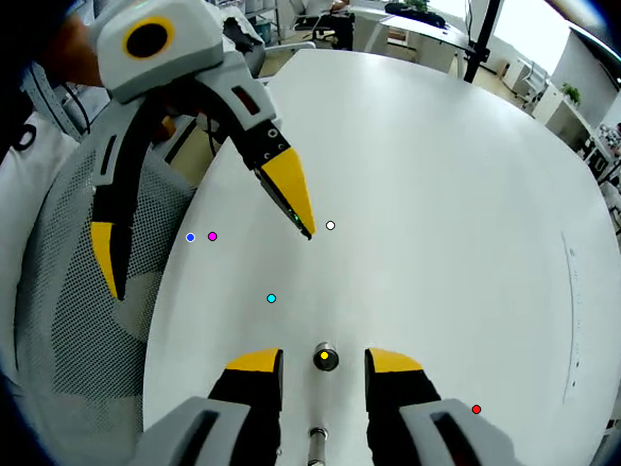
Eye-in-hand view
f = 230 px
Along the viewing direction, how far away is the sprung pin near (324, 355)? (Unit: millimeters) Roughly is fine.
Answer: 115 mm or so.
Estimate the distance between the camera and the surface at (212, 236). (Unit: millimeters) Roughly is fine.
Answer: That's 219 mm.
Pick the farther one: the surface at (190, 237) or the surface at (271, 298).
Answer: That's the surface at (190, 237).
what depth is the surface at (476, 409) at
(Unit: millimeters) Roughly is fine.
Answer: 121 mm or so.
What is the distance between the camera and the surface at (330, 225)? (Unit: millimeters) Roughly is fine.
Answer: Estimated at 217 mm.
